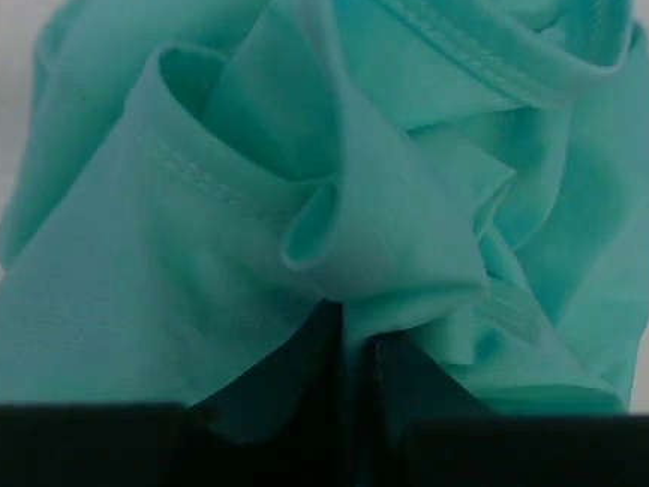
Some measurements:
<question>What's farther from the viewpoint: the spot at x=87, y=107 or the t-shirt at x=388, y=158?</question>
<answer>the spot at x=87, y=107</answer>
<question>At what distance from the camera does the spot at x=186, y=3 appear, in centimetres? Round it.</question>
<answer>15 cm</answer>
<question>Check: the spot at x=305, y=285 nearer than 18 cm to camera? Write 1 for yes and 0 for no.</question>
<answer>1</answer>
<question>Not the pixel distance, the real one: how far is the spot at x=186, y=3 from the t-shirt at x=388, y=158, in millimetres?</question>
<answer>74 mm</answer>
